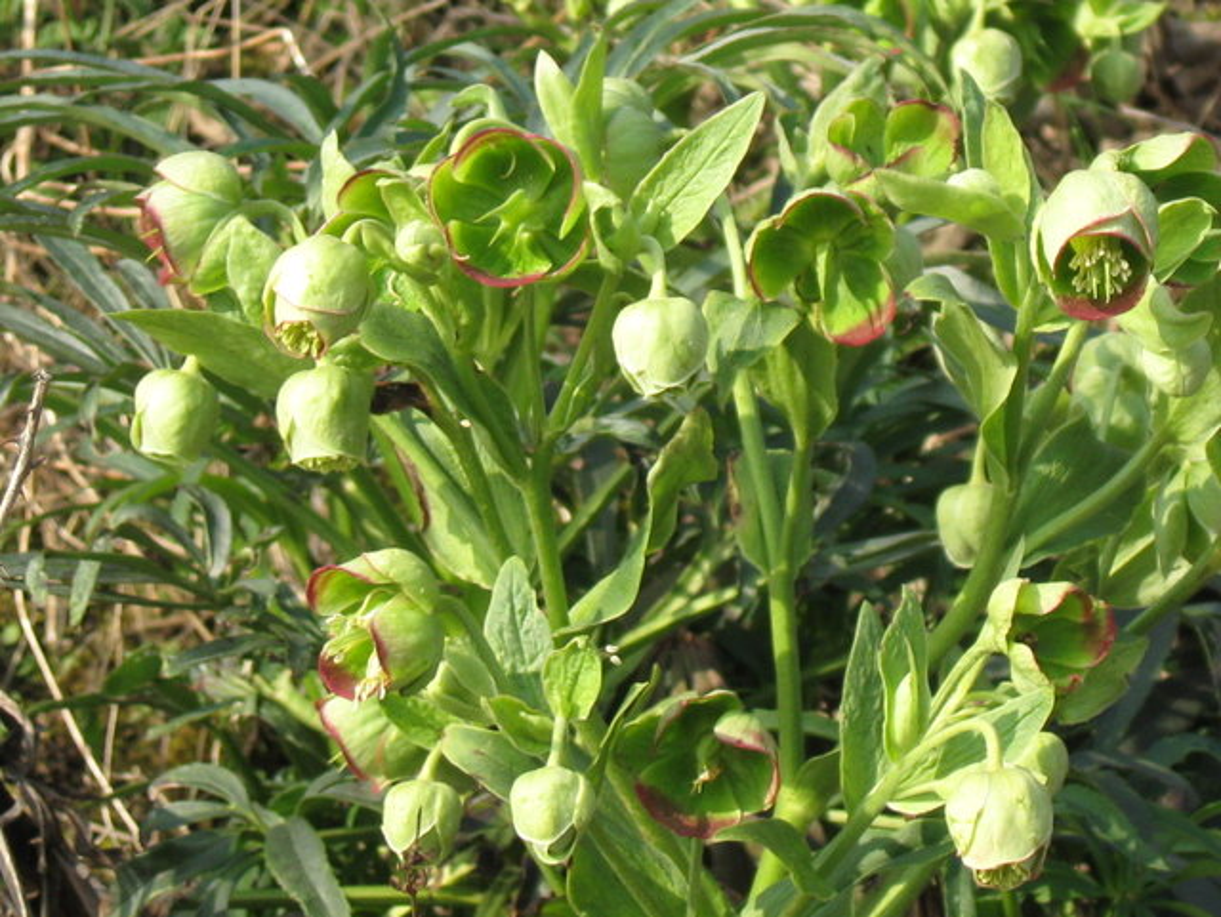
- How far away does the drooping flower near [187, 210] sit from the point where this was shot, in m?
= 0.386
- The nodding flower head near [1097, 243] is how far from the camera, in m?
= 0.353
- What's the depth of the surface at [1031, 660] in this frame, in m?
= 0.363
